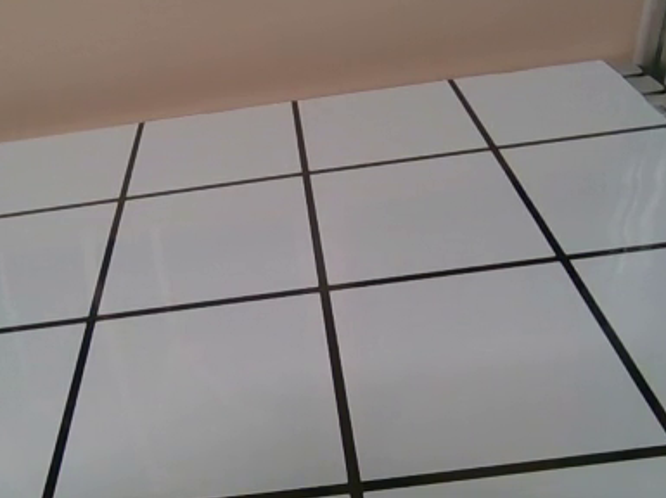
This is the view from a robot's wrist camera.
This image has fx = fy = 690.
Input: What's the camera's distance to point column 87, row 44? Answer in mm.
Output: 441mm
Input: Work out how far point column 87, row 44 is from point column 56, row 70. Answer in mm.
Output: 28mm
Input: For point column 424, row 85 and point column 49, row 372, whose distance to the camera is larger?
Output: point column 424, row 85
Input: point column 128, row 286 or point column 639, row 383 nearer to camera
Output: point column 639, row 383
